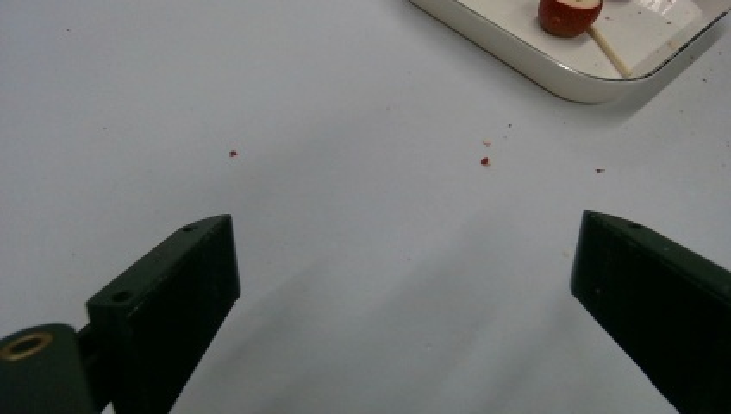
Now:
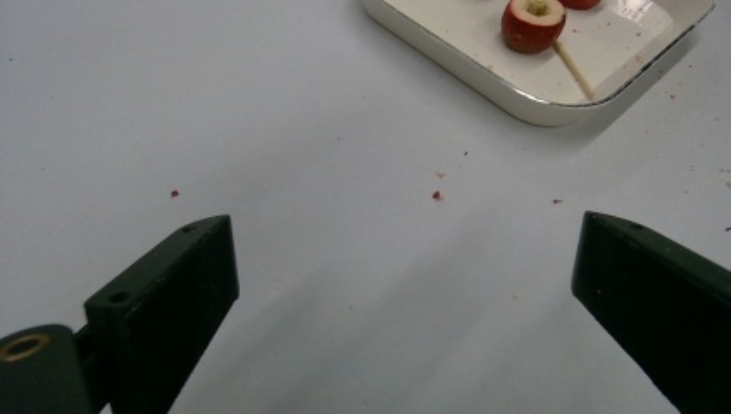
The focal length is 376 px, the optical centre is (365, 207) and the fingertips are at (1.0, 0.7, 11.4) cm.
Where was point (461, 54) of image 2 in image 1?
[502, 30]
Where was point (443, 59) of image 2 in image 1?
[485, 38]
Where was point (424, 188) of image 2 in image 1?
[470, 157]
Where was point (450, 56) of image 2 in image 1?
[493, 34]
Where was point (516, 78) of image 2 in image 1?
[555, 55]
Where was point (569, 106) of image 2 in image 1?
[608, 80]
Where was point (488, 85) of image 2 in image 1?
[529, 61]
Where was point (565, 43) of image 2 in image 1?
[599, 28]
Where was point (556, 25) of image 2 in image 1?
[594, 7]
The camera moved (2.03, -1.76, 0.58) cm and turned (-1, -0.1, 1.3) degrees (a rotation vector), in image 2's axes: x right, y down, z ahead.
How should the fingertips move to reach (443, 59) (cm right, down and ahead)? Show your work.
Match in image 1: (485, 38)
Lens distortion: small
With the camera's turn undone = (485, 38) rotated by (1, 0.1, -1.3) degrees = (483, 27)
Parallax in x = 483 − 443 = 40 px
Pixels from centre = 483 − 365 = 118 px
Depth = (focal length × move right − pixels from centre × move ahead) / parallax = (376 × 2.03 − 118 × 0.58) / 40 = (763.28 − 68.44) / 40 = 694.84 / 40 = 17.4 cm
Right of the camera = (x − centre x) × depth / focal length = (443 − 365) × 17.4 / 376 = 3.6 cm
Down from the camera = (y − centre y) × depth / focal length = (59 − 207) × 17.4 / 376 = -6.8 cm
From the fingertips = (right, down, depth) − fingertips = (3.6, -6.8, 17.4) − (1.0, 0.7, 11.4) = (2.6, -7.5, 6.0) cm
Between the fingers? no
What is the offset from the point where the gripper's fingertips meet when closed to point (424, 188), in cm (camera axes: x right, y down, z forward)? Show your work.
Match in image 1: (470, 157)
Lens distortion: small
With the camera's turn undone = (470, 157) rotated by (1, 0.1, -1.3) degrees = (470, 148)
Parallax in x = 470 − 424 = 46 px
Pixels from centre = 470 − 365 = 105 px
Depth = (focal length × move right − pixels from centre × move ahead) / parallax = (376 × 2.03 − 105 × 0.58) / 46 = (763.28 − 60.9) / 46 = 702.38 / 46 = 15.3 cm
Right of the camera = (x − centre x) × depth / focal length = (424 − 365) × 15.3 / 376 = 2.4 cm
Down from the camera = (y − centre y) × depth / focal length = (188 − 207) × 15.3 / 376 = -0.8 cm
From the fingertips = (right, down, depth) − fingertips = (2.4, -0.8, 15.3) − (1.0, 0.7, 11.4) = (1.4, -1.5, 3.9) cm
Between the fingers? no
